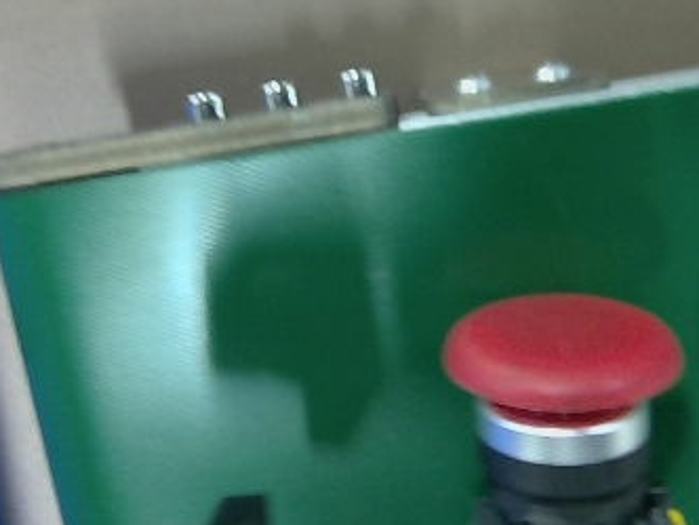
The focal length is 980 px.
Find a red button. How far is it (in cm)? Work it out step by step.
Pixel: (542, 357)
Edge pixels: (445, 355), (683, 355)
Size in the image = 683 − 445 = 238 px
True size ≈ 4.5 cm
Depth = focal length × true size ÷ size in the image = 980 × 4.5 ÷ 238 = 18.5 cm
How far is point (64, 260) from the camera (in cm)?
18.0
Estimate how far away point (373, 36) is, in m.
0.24
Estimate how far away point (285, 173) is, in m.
0.18
